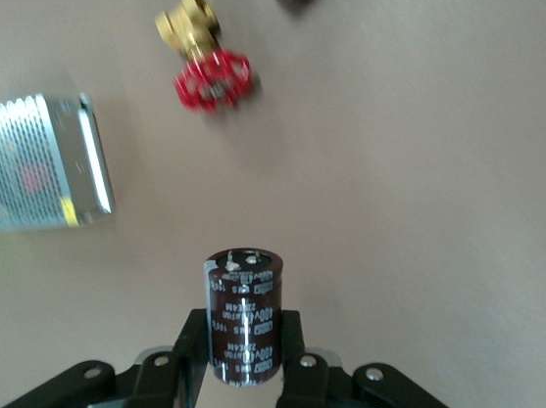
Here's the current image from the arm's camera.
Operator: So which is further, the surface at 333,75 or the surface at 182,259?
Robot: The surface at 182,259.
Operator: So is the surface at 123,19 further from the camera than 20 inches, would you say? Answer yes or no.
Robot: No.
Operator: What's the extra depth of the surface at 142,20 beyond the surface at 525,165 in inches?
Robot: ~2.1 inches.
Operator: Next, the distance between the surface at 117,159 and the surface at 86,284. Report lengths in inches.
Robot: ~5.2 inches.
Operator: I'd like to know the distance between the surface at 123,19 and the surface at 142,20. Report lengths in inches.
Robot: ~0.7 inches.
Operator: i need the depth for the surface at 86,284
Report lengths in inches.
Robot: ~14.3 inches.
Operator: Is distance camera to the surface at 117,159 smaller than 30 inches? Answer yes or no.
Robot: Yes.
